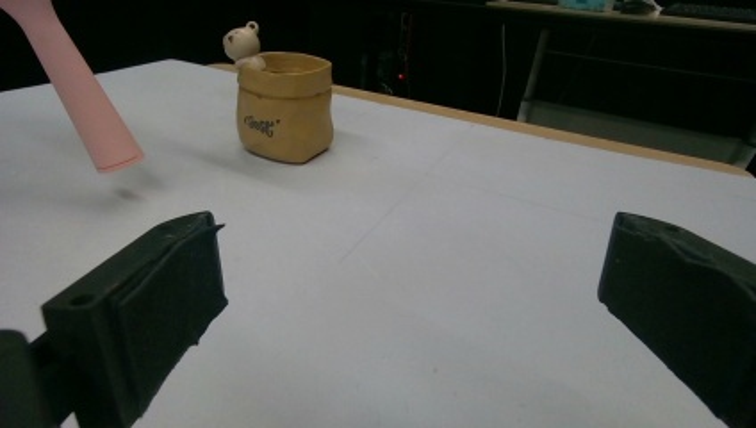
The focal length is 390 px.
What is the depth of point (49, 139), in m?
0.351
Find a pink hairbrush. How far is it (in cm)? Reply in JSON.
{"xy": [115, 148], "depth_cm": 24.6}
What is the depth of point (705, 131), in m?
1.342
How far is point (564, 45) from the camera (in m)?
1.470
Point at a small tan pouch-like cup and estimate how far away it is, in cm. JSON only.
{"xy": [284, 123], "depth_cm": 30.9}
